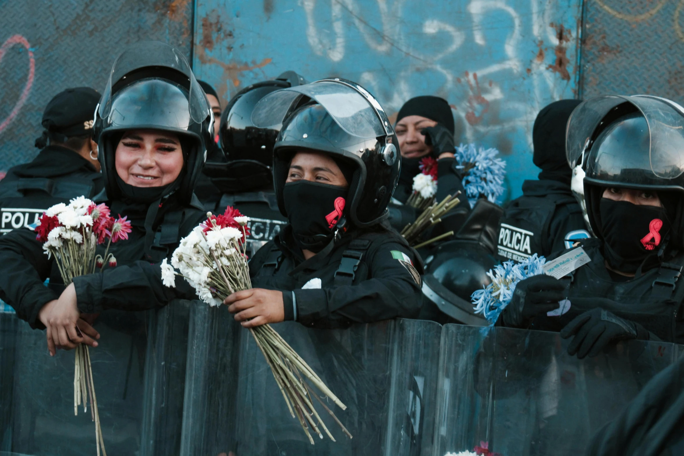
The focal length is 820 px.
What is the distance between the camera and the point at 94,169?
5176 millimetres

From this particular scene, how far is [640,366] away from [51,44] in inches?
215

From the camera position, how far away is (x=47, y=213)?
309 cm

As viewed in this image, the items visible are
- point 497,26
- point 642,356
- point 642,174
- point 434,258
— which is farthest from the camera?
point 497,26

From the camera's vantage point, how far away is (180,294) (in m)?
3.02

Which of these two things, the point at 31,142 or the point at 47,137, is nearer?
the point at 47,137

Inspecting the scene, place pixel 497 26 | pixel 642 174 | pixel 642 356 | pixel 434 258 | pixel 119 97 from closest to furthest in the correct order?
1. pixel 642 356
2. pixel 642 174
3. pixel 119 97
4. pixel 434 258
5. pixel 497 26

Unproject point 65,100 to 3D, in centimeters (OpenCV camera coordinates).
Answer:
(-175, -81, 518)

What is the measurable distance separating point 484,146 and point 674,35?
4.92 ft

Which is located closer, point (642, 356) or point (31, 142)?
point (642, 356)

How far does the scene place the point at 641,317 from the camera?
113 inches

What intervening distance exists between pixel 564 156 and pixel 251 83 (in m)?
2.48

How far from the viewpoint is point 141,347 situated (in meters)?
2.94

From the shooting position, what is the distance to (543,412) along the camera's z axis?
8.27 ft

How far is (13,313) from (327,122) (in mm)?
1429

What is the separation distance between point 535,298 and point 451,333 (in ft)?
1.11

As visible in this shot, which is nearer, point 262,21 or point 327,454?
point 327,454

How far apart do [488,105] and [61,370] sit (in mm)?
3895

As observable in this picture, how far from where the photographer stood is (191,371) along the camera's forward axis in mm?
2816

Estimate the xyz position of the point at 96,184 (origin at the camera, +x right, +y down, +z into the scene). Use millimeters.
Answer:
(-1479, -263, 4938)

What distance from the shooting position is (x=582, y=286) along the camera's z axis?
3.17 meters

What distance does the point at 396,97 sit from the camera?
20.2ft

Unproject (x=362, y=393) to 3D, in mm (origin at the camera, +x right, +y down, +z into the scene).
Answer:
(68, 540, 2666)
